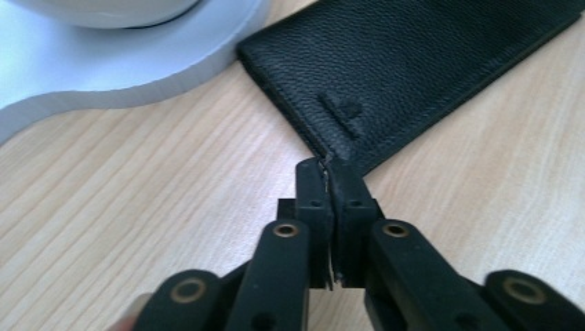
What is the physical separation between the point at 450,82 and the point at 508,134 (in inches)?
1.61

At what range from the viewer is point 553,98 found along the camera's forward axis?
0.158 m

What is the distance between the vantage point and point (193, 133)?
0.504 feet

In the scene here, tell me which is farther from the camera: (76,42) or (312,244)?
(76,42)

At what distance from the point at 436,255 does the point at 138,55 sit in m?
0.165

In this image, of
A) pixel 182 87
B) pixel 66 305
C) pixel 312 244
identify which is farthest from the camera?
pixel 182 87

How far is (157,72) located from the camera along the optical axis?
0.152m

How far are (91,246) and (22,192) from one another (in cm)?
4.7

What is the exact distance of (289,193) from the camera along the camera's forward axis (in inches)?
5.55

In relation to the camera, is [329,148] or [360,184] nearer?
[360,184]

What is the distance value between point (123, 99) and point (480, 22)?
194 millimetres

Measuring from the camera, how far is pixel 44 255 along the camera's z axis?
0.132 m

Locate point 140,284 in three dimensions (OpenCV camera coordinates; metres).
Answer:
(-0.065, 0.051, 0.127)

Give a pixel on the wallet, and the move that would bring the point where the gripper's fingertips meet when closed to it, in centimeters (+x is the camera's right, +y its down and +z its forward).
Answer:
(414, 62), offset (5.2, -5.9, 3.7)

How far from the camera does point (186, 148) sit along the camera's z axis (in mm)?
150

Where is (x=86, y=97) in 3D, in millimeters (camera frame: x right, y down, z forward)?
(-105, -35, 152)

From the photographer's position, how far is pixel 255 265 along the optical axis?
61mm

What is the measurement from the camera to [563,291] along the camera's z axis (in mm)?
124
